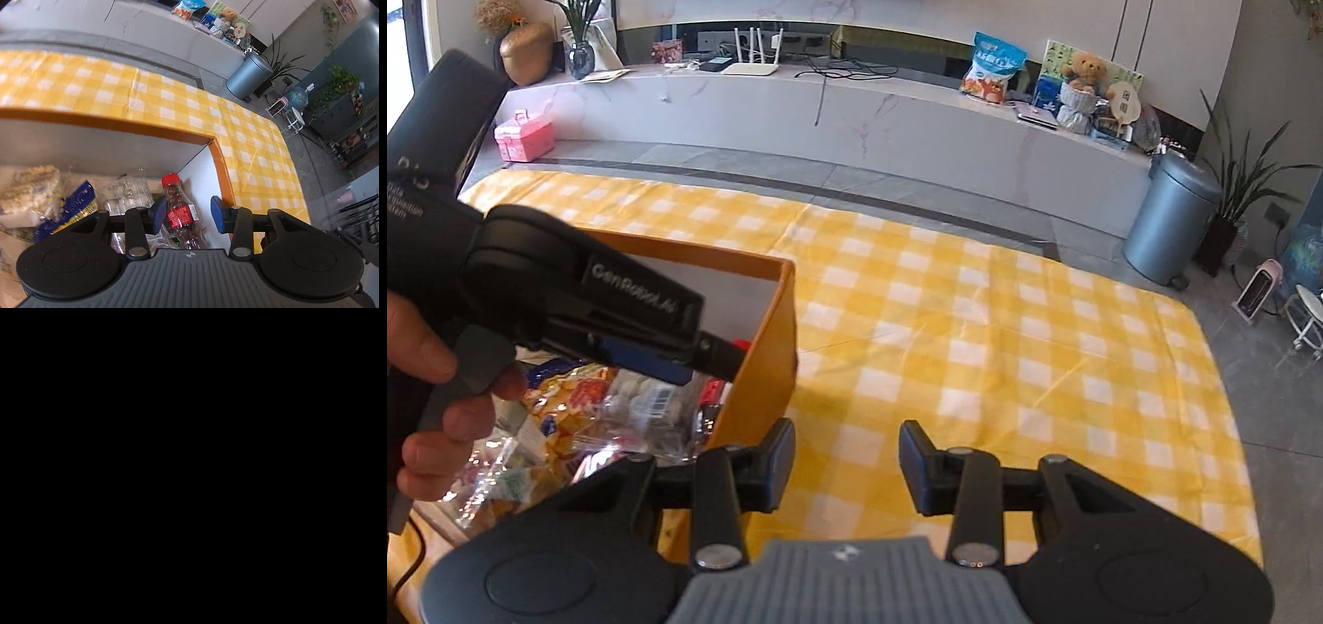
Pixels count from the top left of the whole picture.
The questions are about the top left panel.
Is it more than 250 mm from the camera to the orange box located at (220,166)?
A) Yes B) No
B
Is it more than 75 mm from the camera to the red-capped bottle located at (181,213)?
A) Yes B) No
A
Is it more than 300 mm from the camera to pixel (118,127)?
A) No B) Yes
A
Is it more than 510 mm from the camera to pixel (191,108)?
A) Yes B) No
B
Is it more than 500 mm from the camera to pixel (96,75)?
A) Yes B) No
B
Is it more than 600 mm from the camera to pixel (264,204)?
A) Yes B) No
B
